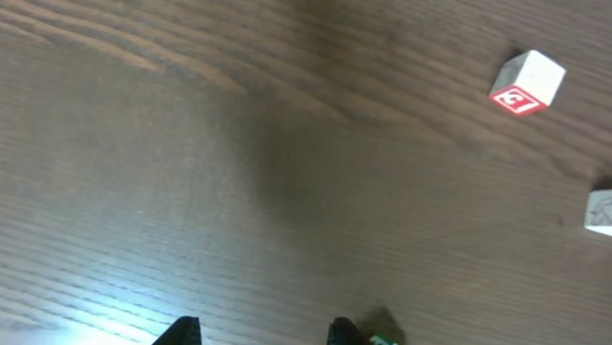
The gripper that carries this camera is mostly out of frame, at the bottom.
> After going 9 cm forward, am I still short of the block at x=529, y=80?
yes
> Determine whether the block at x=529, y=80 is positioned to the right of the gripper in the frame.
yes
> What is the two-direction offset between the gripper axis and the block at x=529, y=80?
18.5 cm right, 2.2 cm up
